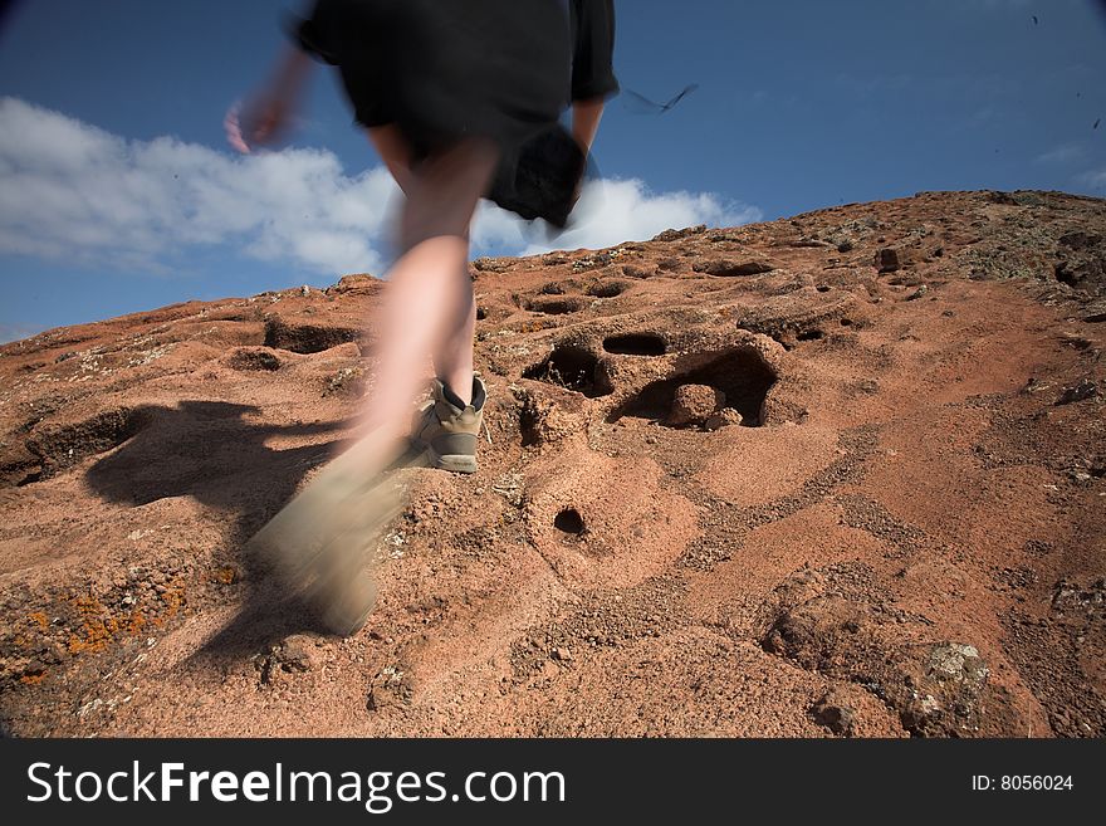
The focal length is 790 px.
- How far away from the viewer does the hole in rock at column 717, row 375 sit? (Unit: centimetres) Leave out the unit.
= 177.6
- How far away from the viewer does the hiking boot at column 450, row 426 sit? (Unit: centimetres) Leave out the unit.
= 113.5
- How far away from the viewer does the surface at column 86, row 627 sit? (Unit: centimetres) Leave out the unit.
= 99.6
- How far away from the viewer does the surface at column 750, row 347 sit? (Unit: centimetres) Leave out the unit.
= 170.7
